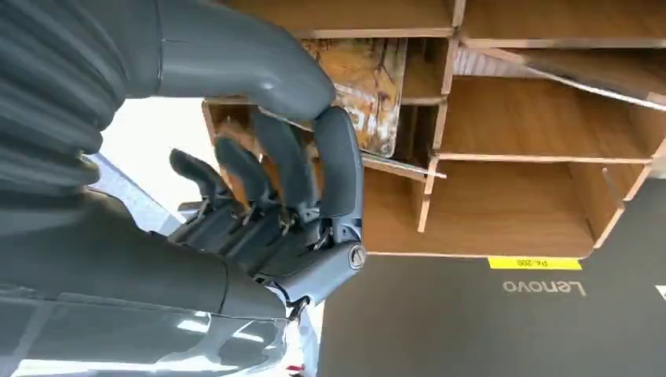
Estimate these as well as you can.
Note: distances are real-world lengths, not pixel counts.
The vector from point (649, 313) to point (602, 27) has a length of 25 centimeters.
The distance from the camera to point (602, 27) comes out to 14 centimeters.
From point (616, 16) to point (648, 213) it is 29 centimeters.
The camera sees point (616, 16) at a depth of 14 centimeters.
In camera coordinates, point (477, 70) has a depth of 20 centimeters.
